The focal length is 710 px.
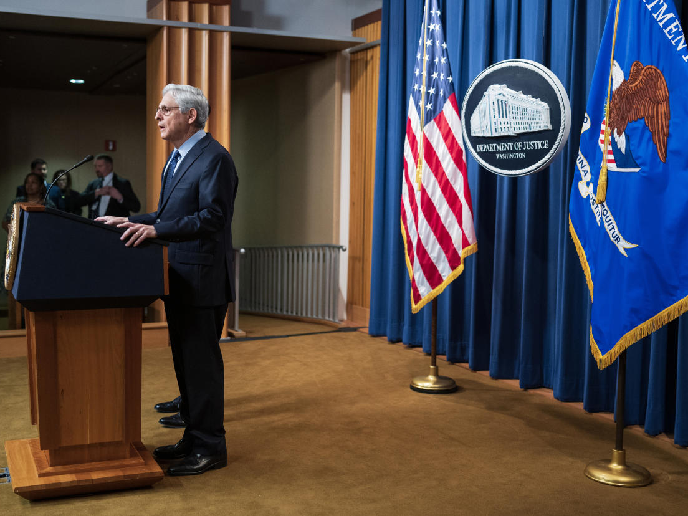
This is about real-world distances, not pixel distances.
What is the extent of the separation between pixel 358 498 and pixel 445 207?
2131 mm

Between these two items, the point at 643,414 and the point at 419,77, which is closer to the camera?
the point at 643,414

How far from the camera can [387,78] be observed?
619 cm

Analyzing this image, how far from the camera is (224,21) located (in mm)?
5919

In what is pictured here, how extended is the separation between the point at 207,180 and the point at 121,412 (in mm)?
956

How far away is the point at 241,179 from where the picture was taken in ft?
27.7

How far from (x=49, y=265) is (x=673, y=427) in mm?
3004

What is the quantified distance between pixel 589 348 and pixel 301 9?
426 cm

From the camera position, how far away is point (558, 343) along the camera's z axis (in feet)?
13.6

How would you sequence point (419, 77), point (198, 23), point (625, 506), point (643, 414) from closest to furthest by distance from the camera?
point (625, 506)
point (643, 414)
point (419, 77)
point (198, 23)

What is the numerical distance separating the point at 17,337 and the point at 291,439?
2927 mm

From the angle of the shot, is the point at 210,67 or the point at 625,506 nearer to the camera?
the point at 625,506

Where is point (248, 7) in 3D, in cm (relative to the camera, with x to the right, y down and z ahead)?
(-87, -227, 646)

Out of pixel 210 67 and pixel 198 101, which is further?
pixel 210 67

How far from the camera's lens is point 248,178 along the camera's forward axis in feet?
27.3

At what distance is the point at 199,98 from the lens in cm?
295

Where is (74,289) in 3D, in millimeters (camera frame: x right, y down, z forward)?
(-955, 112, 2533)

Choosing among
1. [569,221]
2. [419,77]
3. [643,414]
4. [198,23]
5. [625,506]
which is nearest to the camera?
[625,506]

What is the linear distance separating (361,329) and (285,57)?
272cm

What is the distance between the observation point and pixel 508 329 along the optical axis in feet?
15.5

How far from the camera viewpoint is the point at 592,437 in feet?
11.6

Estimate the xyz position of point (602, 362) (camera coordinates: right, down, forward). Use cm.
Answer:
(110, 44, 300)

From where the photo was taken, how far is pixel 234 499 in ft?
8.81
